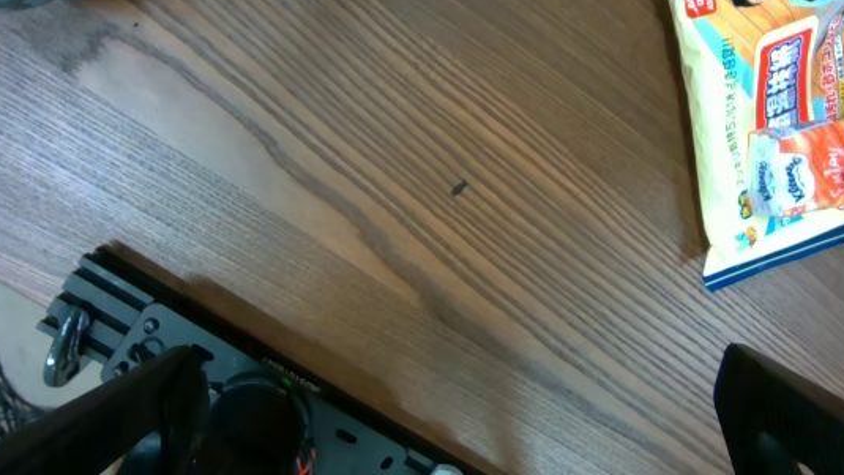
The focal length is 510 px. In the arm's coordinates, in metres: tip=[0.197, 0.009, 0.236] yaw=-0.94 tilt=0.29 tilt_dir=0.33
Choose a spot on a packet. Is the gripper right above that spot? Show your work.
Packet: pixel (764, 16)
Going straight down, the gripper lands at: (427, 174)
Gap right in the image ≈ 0.191 m
Gap up in the image ≈ 0.099 m
Image right, in the arm's axes = (cos(yaw), sin(yaw)) = (cos(-0.94), sin(-0.94)) = (0.590, -0.808)
Image up, in the arm's axes = (-sin(yaw), cos(yaw)) = (0.808, 0.590)
Move = gap right × image right + gap up × image up = 0.191 × (0.590, -0.808) + 0.099 × (0.808, 0.590) = (0.193, -0.096) m
Goal = tip + move = (0.197, 0.009) + (0.193, -0.096) = (0.390, -0.087) m
Length of the move = √(0.193² + (-0.096)²) = 0.216 m
Lined up (within 0.02 m)? 0.216 ≥ 0.02, so no
